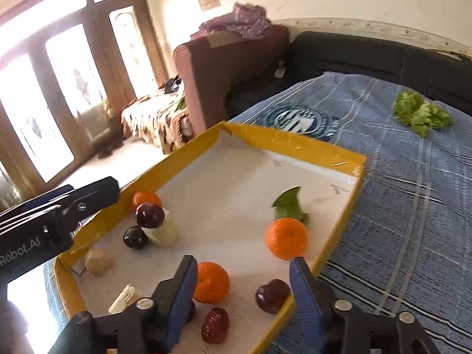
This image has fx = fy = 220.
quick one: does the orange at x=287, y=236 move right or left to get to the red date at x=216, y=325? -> left
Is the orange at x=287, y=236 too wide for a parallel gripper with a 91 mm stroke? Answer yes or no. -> no
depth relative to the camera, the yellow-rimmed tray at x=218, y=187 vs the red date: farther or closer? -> farther
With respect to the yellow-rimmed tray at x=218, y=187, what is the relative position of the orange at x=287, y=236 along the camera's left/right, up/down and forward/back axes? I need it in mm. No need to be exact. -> 68 mm right, 49 mm down, 103 mm back
